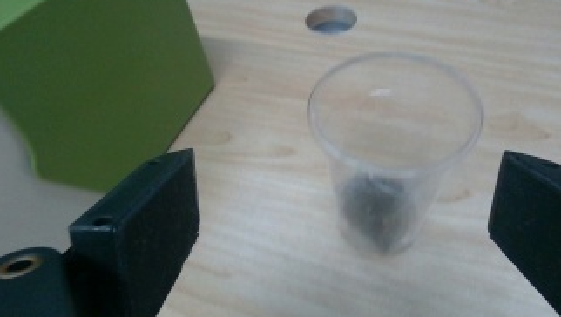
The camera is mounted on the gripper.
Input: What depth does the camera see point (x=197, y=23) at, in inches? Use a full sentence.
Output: The estimated depth of point (x=197, y=23) from the camera is 15.4 in.
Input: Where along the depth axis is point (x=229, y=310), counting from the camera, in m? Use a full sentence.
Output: Seen from the camera, point (x=229, y=310) lies at a depth of 0.205 m.
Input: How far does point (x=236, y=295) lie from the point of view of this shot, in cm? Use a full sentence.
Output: Point (x=236, y=295) is at a depth of 21.0 cm.
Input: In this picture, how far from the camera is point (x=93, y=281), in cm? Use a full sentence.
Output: Seen from the camera, point (x=93, y=281) lies at a depth of 6.6 cm.
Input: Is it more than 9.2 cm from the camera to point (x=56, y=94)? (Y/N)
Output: Y.
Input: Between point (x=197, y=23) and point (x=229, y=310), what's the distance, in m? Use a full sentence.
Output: Going straight from point (x=197, y=23) to point (x=229, y=310) covers 0.293 m.
